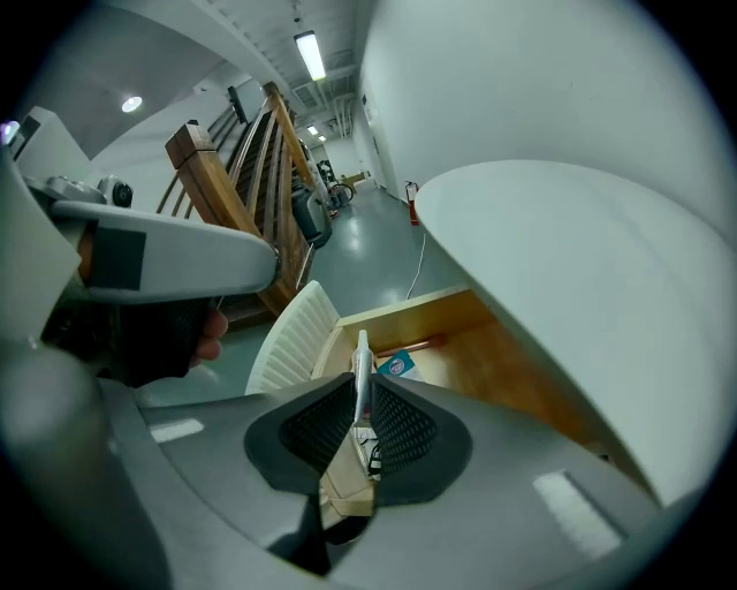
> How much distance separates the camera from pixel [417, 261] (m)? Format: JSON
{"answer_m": 1.37}
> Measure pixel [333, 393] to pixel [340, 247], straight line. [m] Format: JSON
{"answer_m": 2.03}
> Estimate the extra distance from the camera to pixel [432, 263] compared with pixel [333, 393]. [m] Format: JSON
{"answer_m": 1.19}
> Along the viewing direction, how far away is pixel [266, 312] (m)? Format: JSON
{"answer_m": 1.24}
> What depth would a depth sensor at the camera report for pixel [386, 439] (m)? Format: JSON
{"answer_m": 0.08}
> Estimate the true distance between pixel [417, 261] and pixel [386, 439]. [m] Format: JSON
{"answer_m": 1.39}
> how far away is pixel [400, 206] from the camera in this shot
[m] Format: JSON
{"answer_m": 2.39}
